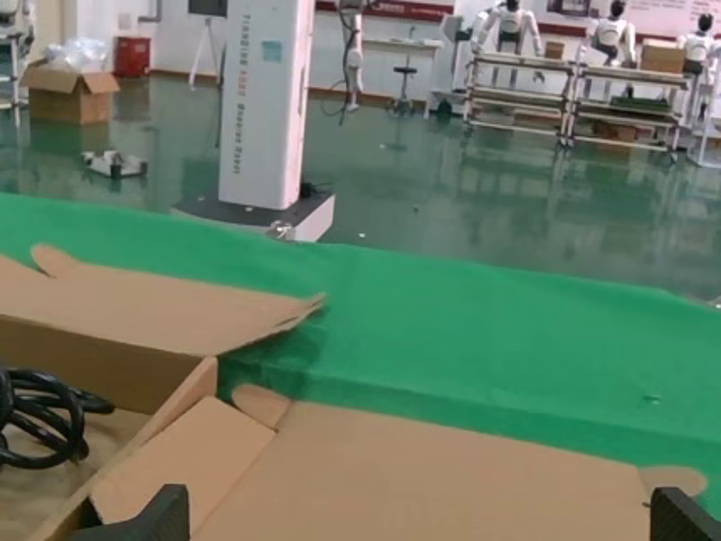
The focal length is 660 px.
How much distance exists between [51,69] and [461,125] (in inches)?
141.84

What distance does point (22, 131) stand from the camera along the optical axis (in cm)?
461.1

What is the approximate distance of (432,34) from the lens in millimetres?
6387

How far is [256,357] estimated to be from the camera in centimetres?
53.4

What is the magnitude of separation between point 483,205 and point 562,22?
124.00 inches

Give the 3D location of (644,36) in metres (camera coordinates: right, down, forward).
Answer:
(2.689, -2.218, 6.037)

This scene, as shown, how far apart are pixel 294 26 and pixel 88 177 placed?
193.6 centimetres

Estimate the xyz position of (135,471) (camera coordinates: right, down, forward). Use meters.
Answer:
(-0.109, 0.097, 0.325)

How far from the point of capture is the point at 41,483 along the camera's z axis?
0.38 m

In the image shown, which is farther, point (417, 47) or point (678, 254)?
point (417, 47)

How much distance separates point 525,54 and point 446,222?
10.225 feet

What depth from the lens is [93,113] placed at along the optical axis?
5149 millimetres

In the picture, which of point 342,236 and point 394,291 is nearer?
point 394,291

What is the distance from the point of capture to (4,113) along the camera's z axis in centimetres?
502.0

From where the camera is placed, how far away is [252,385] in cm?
48.8

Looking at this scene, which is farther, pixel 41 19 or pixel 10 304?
pixel 41 19

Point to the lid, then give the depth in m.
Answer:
(434, 486), 0.402 m

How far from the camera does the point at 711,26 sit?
5.90 m
